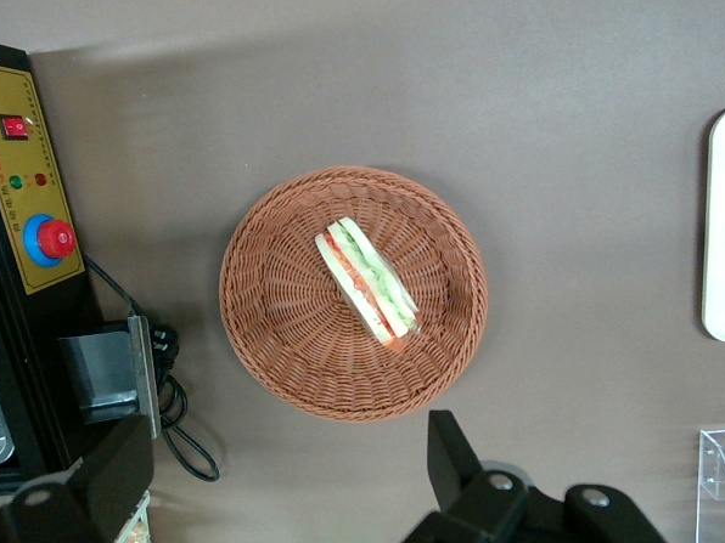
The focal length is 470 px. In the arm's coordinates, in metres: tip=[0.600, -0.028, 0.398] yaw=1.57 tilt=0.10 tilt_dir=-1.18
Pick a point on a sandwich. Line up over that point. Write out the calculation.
Sandwich: at (371, 287)
Going straight down, the gripper lands at: (370, 242)
Error right in the image ~ 0.002 m
Error up in the image ~ -0.038 m
Image right, in the arm's axes = (cos(yaw), sin(yaw)) = (cos(1.57), sin(1.57)) = (0.001, 1.000)
Image up, in the arm's axes = (-sin(yaw), cos(yaw)) = (-1.000, 0.001)
Move = error right * image right + error up * image up = 0.002 * (0.001, 1.000) + (-0.038) * (-1.000, 0.001) = (0.038, 0.002) m
New position = tip + move = (0.600, -0.028) + (0.038, 0.002) = (0.638, -0.026) m
Length of the move = sqrt(0.038**2 + 0.002**2) = 0.038 m
Already lined up (within 0.02 m)? 0.038 >= 0.02, so no
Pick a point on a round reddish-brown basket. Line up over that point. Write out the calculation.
Round reddish-brown basket: at (298, 339)
Going straight down, the gripper lands at: (370, 242)
Error right in the image ~ -0.092 m
Error up in the image ~ -0.130 m
Image right, in the arm's axes = (cos(yaw), sin(yaw)) = (cos(1.57), sin(1.57)) = (0.001, 1.000)
Image up, in the arm's axes = (-sin(yaw), cos(yaw)) = (-1.000, 0.001)
Move = error right * image right + error up * image up = -0.092 * (0.001, 1.000) + (-0.130) * (-1.000, 0.001) = (0.130, -0.092) m
New position = tip + move = (0.600, -0.028) + (0.130, -0.092) = (0.730, -0.120) m
Length of the move = sqrt(0.130**2 + (-0.092)**2) = 0.159 m
Already lined up (within 0.02 m)? 0.159 >= 0.02, so no
